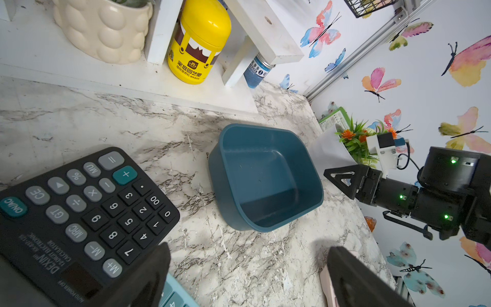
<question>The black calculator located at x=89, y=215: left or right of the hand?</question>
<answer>Left.</answer>
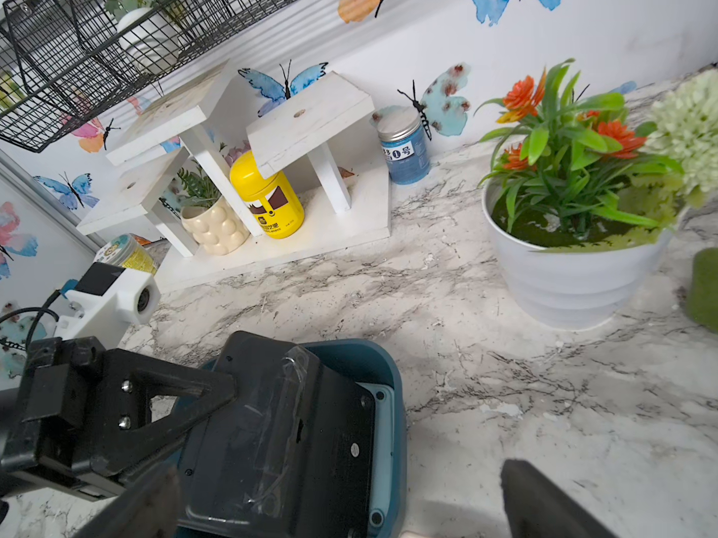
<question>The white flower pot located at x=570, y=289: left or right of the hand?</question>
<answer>Right.</answer>
